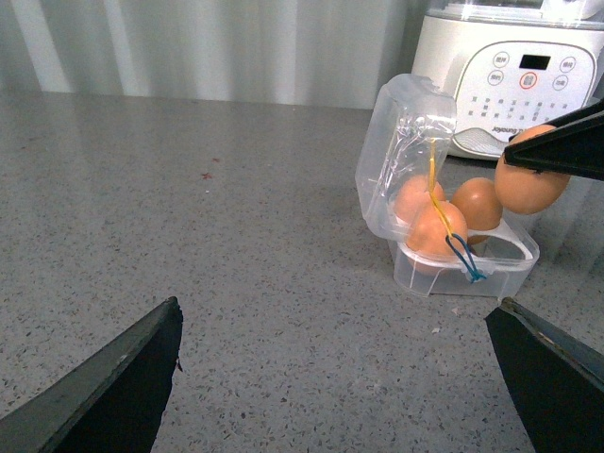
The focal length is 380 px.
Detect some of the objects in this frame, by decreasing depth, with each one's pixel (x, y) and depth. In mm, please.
1. white rice cooker: [509, 67], 428 mm
2. clear plastic container: [509, 254], 290 mm
3. clear plastic container: [411, 116], 207 mm

